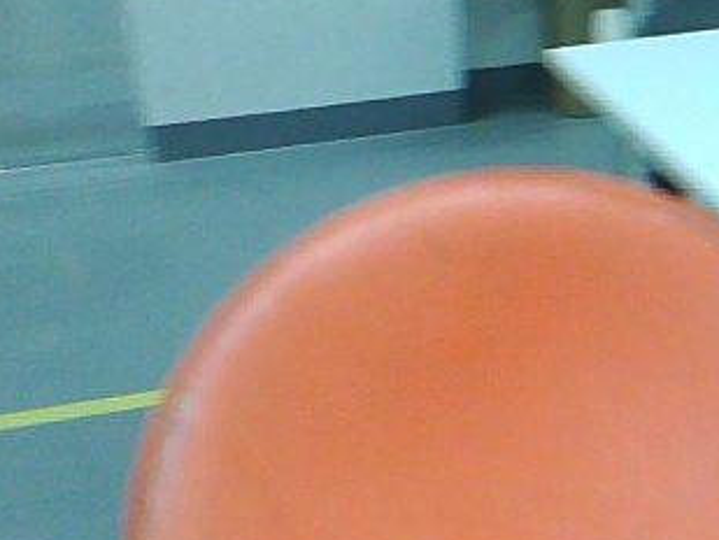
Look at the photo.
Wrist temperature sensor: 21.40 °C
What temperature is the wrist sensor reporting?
21.40 °C

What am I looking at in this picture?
It shows a large, rounded orange object close to the camera in a room with a grey floor marked by a yellow line, a pale wall with a dark base, and a white tabletop at the upper right.

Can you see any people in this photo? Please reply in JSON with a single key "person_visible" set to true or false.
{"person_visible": false}

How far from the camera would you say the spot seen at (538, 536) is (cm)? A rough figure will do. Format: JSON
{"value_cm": 7}

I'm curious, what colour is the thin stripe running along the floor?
The stripe on the floor is yellow.

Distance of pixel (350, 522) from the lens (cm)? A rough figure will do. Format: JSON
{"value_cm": 7}

